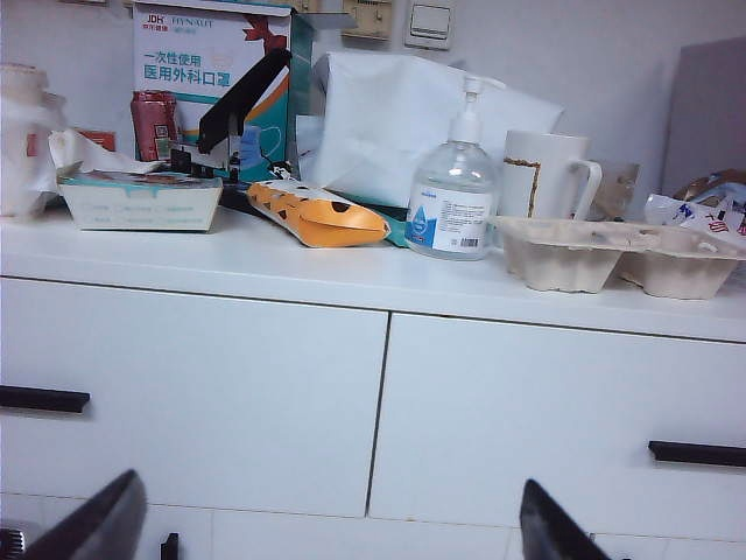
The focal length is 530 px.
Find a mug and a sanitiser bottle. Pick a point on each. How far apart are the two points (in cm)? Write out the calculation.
Mug: at (546, 176), depth ~ 53.2 cm
Sanitiser bottle: at (452, 197), depth ~ 48.3 cm
Gap in the image plane ~ 10.4 cm
Depth gap = 53.2 - 48.3 = 4.9 cm
Total distance = sqrt(gap in the image plane**2 + depth gap**2) = sqrt(10.4**2 + 4.9**2) = 11.5 cm
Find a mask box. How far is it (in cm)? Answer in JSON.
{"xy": [204, 58], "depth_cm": 78.9}
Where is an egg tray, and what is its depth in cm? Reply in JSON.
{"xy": [612, 251], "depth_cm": 42.3}
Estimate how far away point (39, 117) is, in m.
0.442
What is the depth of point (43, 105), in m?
0.446
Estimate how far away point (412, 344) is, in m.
0.417
